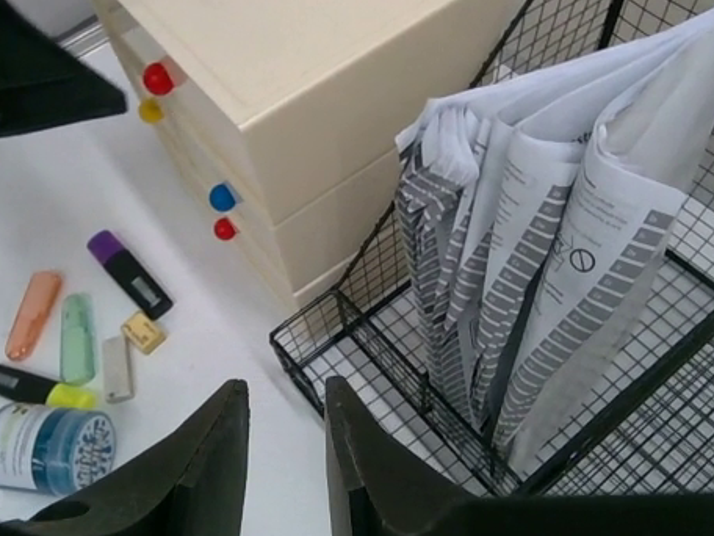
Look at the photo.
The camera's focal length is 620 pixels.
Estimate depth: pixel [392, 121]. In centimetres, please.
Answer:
The depth is 36.1 centimetres.
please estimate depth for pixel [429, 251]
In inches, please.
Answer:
Somewhere near 12.4 inches.
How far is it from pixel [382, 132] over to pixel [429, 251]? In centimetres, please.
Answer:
Somewhere around 8.6 centimetres.
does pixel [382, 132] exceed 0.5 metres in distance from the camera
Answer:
no
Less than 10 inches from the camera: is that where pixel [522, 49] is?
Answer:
no
